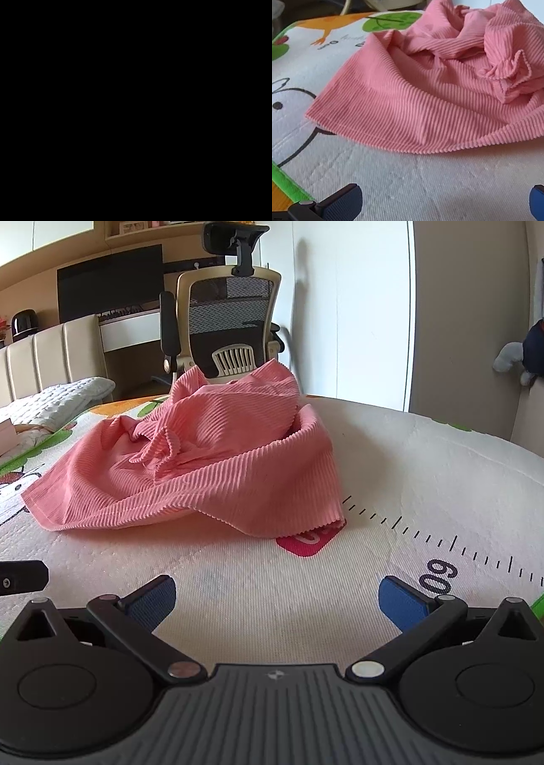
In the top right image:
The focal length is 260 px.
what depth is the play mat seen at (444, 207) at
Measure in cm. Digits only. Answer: 18.0
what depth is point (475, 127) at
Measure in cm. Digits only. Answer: 22.4
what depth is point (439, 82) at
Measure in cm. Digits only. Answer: 28.8
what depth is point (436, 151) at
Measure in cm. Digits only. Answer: 21.5
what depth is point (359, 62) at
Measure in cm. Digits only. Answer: 31.5
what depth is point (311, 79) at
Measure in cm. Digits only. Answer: 34.7
